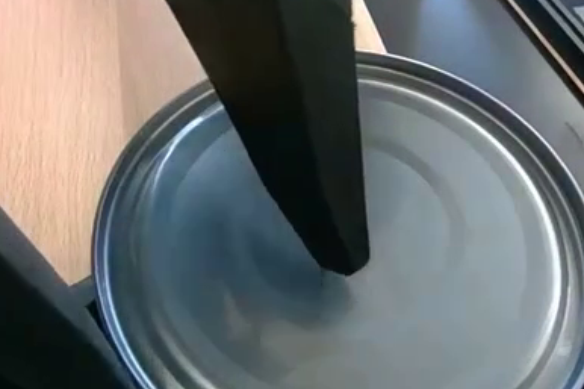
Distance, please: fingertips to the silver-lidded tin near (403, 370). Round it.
0.03 m
